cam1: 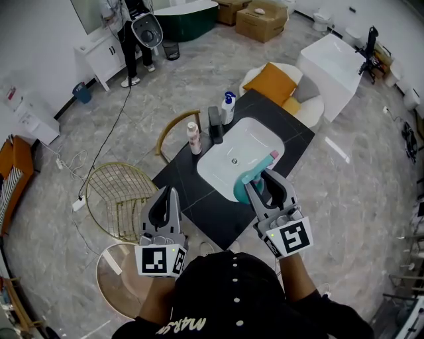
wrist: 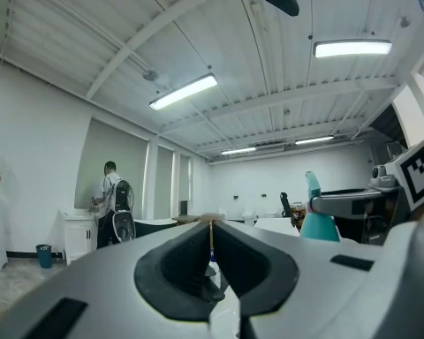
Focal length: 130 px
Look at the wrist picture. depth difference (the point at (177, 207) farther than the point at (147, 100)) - 1.70 metres
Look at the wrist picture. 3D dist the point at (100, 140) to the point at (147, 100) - 1.23 metres
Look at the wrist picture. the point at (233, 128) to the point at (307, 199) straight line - 3.42 metres
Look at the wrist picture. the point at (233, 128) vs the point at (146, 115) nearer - The point at (146, 115)
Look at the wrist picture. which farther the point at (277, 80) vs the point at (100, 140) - The point at (100, 140)
